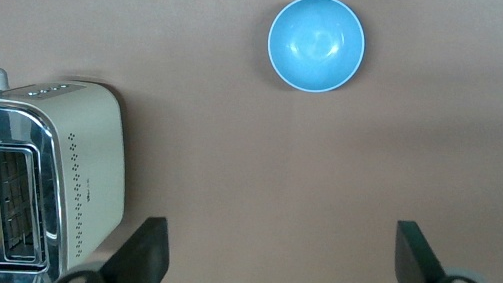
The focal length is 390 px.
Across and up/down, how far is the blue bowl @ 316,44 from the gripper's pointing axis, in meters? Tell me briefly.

The gripper should go 0.024 metres right and 0.102 metres up.

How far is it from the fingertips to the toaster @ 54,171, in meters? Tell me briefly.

0.406 metres.

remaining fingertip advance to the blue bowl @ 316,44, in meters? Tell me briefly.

0.436 metres forward.

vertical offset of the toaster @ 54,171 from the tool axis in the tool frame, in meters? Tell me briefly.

The gripper should go 0.052 metres down.

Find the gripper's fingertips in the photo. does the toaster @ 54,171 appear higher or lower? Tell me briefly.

The toaster @ 54,171 is higher in the photo.

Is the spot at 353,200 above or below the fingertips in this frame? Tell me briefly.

In the frame, the spot at 353,200 is above the fingertips.

